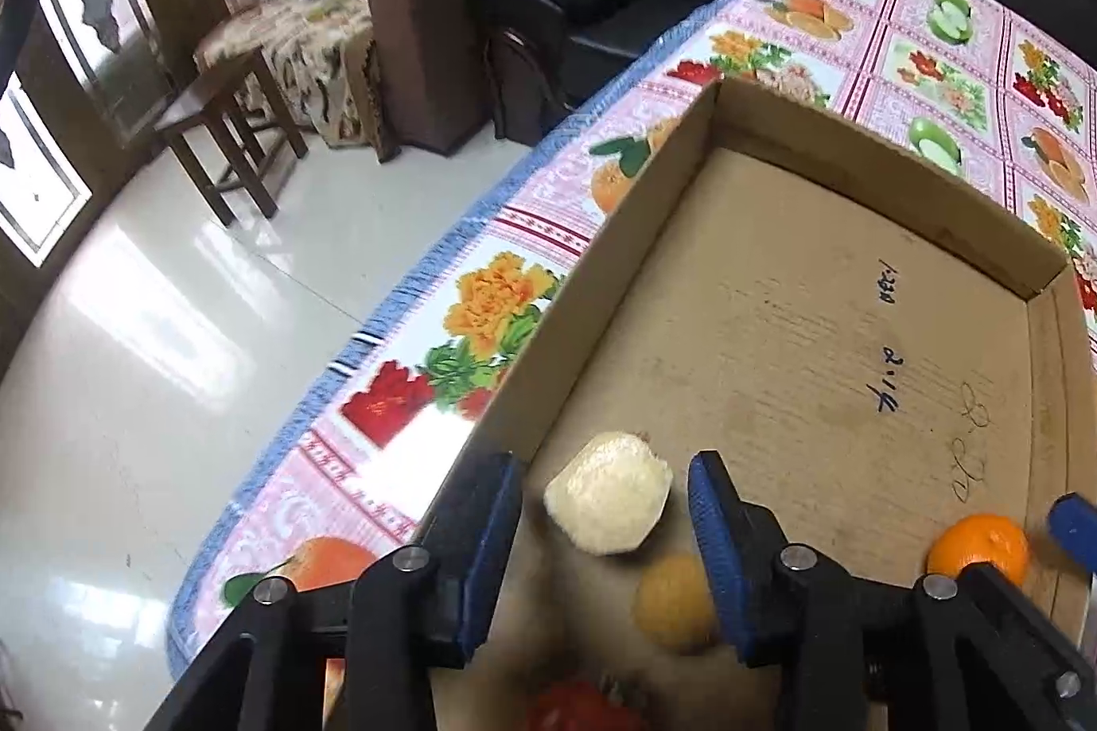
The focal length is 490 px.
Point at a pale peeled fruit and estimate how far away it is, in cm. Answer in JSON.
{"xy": [608, 499], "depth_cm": 11.7}
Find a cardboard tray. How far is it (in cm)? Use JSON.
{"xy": [727, 316], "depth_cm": 17.4}
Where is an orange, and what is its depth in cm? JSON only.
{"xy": [983, 536], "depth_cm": 10.8}
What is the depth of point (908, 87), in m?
0.269
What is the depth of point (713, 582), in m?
0.087
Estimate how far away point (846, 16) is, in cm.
31.4
